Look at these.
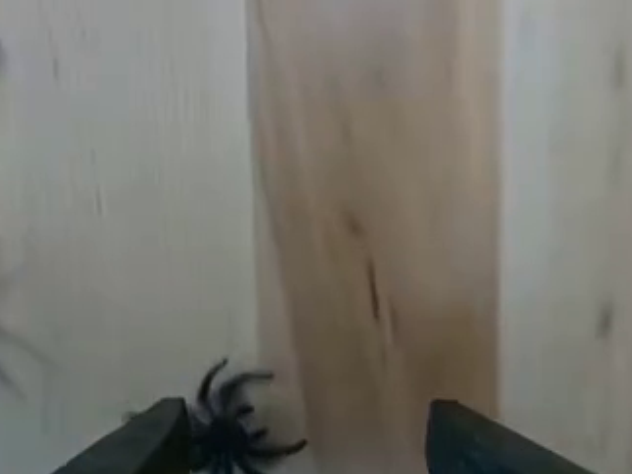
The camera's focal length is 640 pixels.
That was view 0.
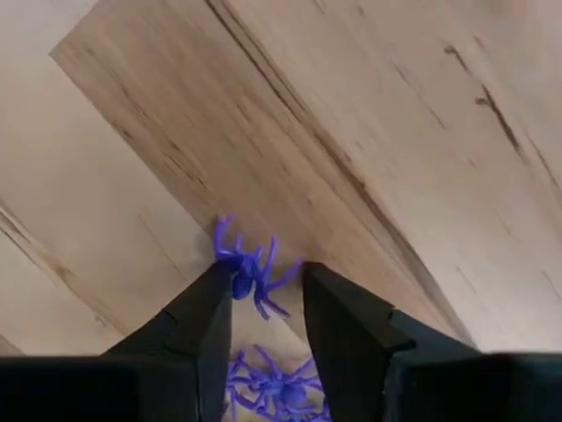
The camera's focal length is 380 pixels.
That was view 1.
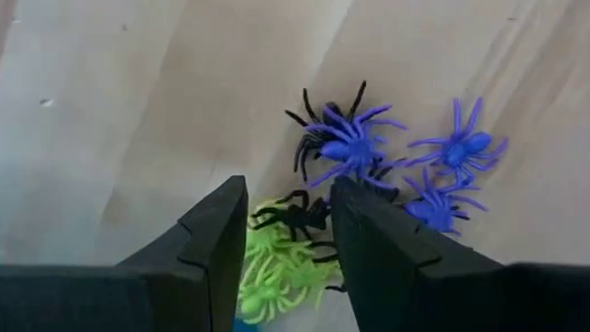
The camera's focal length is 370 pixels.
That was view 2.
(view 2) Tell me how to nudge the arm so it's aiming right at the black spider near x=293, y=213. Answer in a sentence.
The horizontal and vertical correction to target the black spider near x=293, y=213 is 0.1 centimetres right and 1.3 centimetres down.
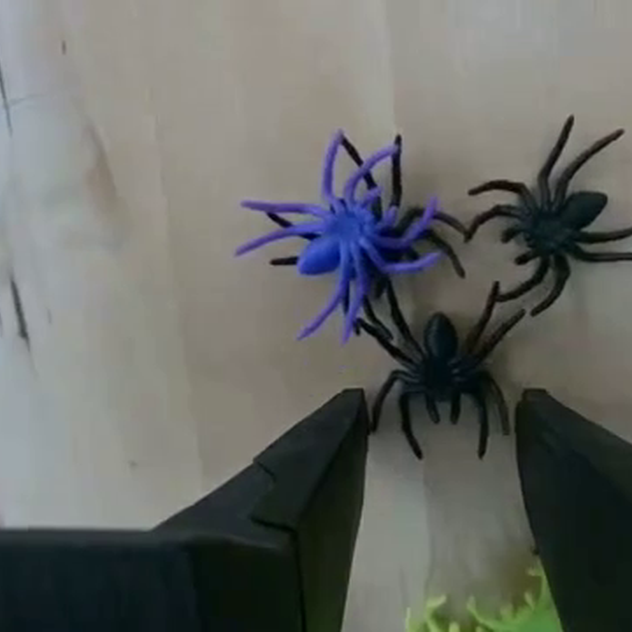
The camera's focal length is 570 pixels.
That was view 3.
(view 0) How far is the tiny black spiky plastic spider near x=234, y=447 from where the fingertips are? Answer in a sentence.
From the fingertips, the distance to the tiny black spiky plastic spider near x=234, y=447 comes to 1.8 centimetres.
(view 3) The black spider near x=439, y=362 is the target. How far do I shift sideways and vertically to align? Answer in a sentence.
Lining up the fingers on the black spider near x=439, y=362 means moving them 0.2 centimetres left and 1.2 centimetres up.
